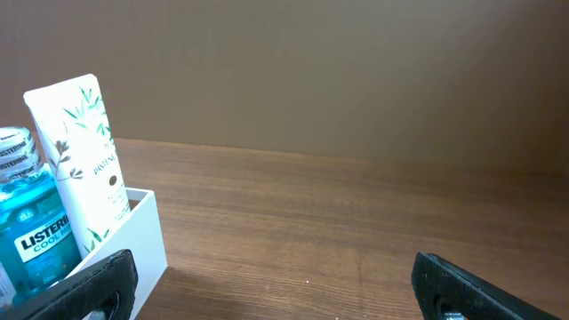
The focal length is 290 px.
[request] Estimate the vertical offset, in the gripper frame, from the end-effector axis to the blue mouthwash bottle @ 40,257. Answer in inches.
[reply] It's 4.0 inches down in the gripper's frame.
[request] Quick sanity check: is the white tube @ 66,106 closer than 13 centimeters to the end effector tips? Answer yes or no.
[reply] No
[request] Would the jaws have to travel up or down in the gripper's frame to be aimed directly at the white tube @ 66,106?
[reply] It's up.
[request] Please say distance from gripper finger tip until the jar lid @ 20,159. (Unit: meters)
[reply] Around 0.232 meters, I'd say.
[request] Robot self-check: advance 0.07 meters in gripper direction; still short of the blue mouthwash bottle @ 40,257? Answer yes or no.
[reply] Yes
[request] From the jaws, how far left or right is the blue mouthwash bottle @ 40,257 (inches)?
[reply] Looks like 7.9 inches left.
